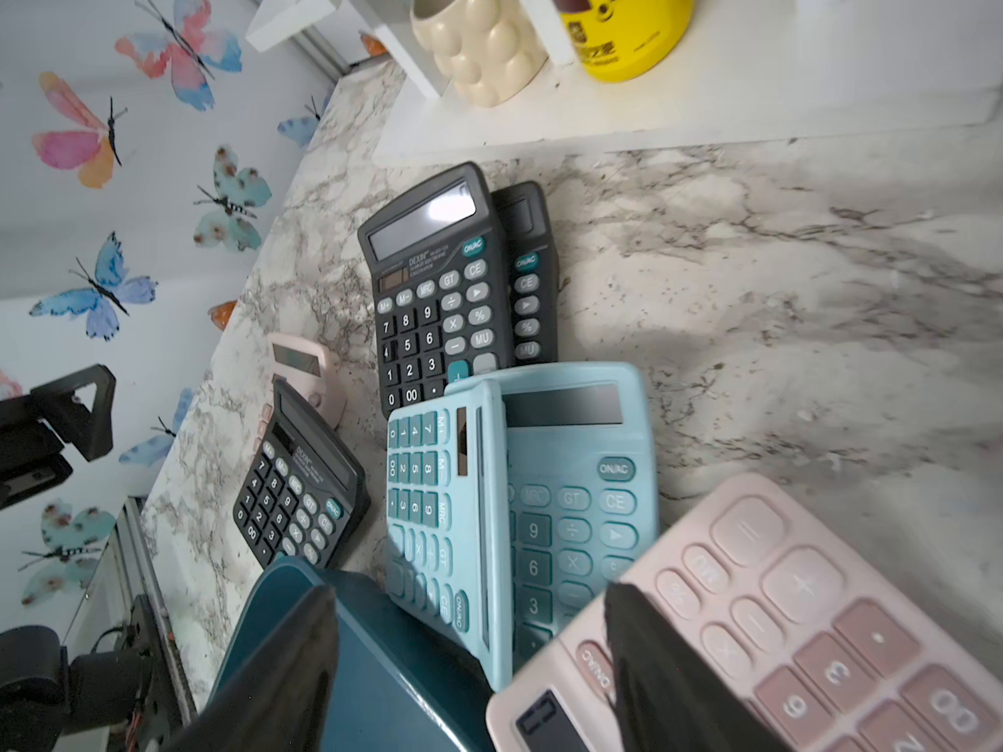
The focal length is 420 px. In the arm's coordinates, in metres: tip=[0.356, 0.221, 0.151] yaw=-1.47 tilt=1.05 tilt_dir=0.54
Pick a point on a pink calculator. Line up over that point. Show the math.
Pink calculator: at (815, 640)
Going straight down, the gripper lands at: (642, 600)
Error right in the picture: about 0.062 m
Error up in the picture: about -0.009 m
Picture right, in the arm's axes = (cos(yaw), sin(yaw)) = (cos(-1.47), sin(-1.47)) = (0.101, -0.995)
Picture up, in the arm's axes = (-sin(yaw), cos(yaw)) = (0.995, 0.101)
Move = error right * picture right + error up * picture up = 0.062 * (0.101, -0.995) + (-0.009) * (0.995, 0.101) = (-0.003, -0.063) m
Target = tip + move = (0.356, 0.221) + (-0.003, -0.063) = (0.353, 0.158) m
Distance to move = sqrt((-0.003)^2 + (-0.063)^2) = 0.063 m
Already lined up (within 0.02 m)? 0.063 >= 0.02, so no
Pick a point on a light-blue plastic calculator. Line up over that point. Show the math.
Light-blue plastic calculator: at (447, 455)
Going straight down, the gripper lands at: (642, 600)
Error right in the picture: about -0.077 m
Error up in the picture: about 0.065 m
Picture right, in the arm's axes = (cos(yaw), sin(yaw)) = (cos(-1.47), sin(-1.47)) = (0.101, -0.995)
Picture up, in the arm's axes = (-sin(yaw), cos(yaw)) = (0.995, 0.101)
Move = error right * picture right + error up * picture up = -0.077 * (0.101, -0.995) + 0.065 * (0.995, 0.101) = (0.057, 0.083) m
Target = tip + move = (0.356, 0.221) + (0.057, 0.083) = (0.413, 0.304) m
Distance to move = sqrt(0.057^2 + 0.083^2) = 0.101 m
Already lined up (within 0.02 m)? 0.101 >= 0.02, so no
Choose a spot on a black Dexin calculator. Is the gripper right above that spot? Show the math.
Black Dexin calculator: at (459, 244)
Going straight down, the gripper lands at: (642, 600)
Error right in the picture: about -0.066 m
Error up in the picture: about 0.193 m
Picture right, in the arm's axes = (cos(yaw), sin(yaw)) = (cos(-1.47), sin(-1.47)) = (0.101, -0.995)
Picture up, in the arm's axes = (-sin(yaw), cos(yaw)) = (0.995, 0.101)
Move = error right * picture right + error up * picture up = -0.066 * (0.101, -0.995) + 0.193 * (0.995, 0.101) = (0.185, 0.085) m
Target = tip + move = (0.356, 0.221) + (0.185, 0.085) = (0.541, 0.306) m
Distance to move = sqrt(0.185^2 + 0.085^2) = 0.204 m
Lined up (within 0.02 m)? 0.204 >= 0.02, so no
